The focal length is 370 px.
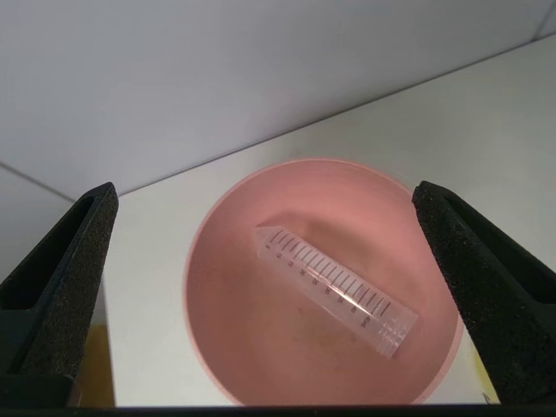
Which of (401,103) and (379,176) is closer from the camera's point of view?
(379,176)

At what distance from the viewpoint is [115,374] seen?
28.7 cm

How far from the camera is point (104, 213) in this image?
0.102 meters

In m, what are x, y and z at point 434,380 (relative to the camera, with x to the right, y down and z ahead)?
(0.073, 0.081, 0.183)

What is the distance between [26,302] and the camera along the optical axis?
70 mm

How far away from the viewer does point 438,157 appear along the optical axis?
29.4 cm

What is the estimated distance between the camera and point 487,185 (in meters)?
0.282

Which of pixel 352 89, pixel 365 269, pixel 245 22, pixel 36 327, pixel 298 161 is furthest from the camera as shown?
pixel 352 89

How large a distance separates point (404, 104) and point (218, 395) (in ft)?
0.876

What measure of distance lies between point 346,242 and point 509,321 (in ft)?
0.628

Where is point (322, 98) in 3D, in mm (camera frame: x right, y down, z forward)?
(34, -86, 296)

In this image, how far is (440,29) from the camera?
0.865ft

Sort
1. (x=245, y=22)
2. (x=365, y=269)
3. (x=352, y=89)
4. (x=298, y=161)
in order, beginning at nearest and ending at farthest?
(x=245, y=22), (x=298, y=161), (x=365, y=269), (x=352, y=89)

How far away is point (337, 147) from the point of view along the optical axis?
1.012ft

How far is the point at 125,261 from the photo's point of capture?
312 millimetres

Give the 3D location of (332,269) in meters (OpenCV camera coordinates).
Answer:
(0.035, 0.040, 0.250)

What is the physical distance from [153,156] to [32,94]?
10.6 cm

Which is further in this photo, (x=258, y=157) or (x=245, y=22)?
(x=258, y=157)

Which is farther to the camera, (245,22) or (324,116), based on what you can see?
(324,116)

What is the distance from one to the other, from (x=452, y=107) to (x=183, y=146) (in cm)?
21.3

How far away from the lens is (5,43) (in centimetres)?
16.7

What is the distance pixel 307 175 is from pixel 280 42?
0.083 meters

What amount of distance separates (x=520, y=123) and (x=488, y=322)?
25.8cm
